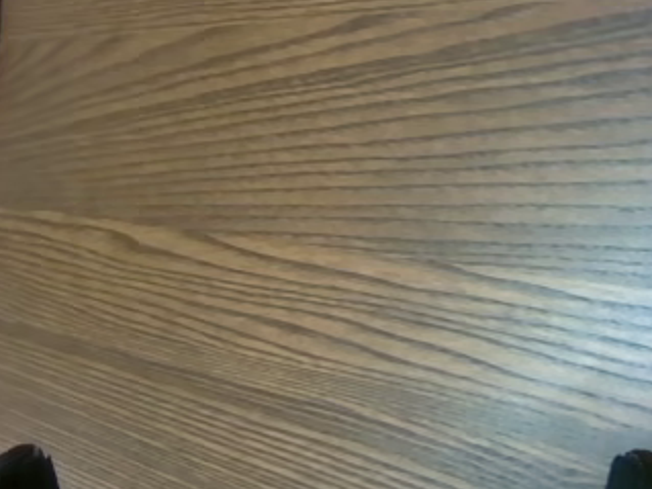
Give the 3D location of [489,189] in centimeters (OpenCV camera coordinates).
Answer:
(7.1, -2.4, 28.8)

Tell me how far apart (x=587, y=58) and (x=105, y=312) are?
289 millimetres

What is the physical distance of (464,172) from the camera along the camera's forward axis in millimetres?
295

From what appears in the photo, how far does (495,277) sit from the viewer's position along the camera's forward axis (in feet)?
0.92

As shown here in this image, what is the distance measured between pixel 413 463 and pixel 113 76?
0.30 meters

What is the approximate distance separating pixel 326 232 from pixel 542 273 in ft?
0.34

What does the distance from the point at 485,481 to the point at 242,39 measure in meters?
0.26

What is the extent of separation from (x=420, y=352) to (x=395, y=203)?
2.73 inches

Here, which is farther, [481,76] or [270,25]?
[270,25]

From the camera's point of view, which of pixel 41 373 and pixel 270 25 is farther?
pixel 41 373

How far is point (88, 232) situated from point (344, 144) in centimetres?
17.8

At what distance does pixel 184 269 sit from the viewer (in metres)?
0.36

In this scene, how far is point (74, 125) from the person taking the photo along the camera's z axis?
1.410ft

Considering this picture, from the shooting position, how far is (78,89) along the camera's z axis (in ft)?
1.42

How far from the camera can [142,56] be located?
16.11 inches

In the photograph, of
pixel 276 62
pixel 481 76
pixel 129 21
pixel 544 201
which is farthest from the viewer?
pixel 129 21

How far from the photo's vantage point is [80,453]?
380 millimetres

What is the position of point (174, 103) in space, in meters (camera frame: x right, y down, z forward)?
(-0.089, -0.083, 0.390)

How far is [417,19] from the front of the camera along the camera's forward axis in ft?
1.05

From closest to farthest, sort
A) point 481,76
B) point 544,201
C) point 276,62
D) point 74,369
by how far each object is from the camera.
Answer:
point 544,201 → point 481,76 → point 276,62 → point 74,369

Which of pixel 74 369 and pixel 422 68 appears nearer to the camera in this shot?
pixel 422 68

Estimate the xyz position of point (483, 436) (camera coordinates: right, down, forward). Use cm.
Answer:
(6.5, 7.9, 27.2)

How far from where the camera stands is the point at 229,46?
1.231 ft
